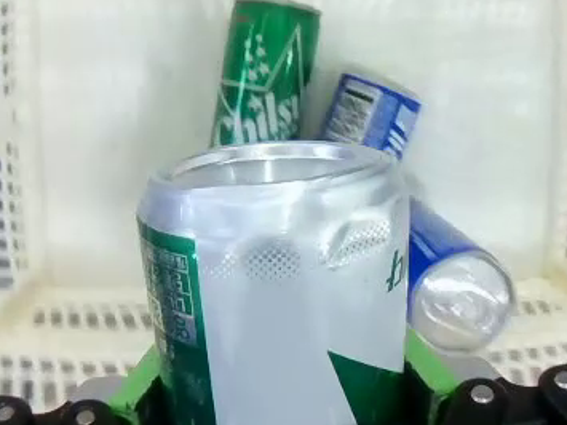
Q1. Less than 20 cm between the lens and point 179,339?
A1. Yes

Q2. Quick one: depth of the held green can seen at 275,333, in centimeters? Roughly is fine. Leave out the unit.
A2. 10

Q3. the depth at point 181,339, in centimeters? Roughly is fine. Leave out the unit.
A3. 10

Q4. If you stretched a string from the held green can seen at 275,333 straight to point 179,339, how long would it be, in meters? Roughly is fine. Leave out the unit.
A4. 0.02

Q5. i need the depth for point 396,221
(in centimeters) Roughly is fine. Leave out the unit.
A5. 10

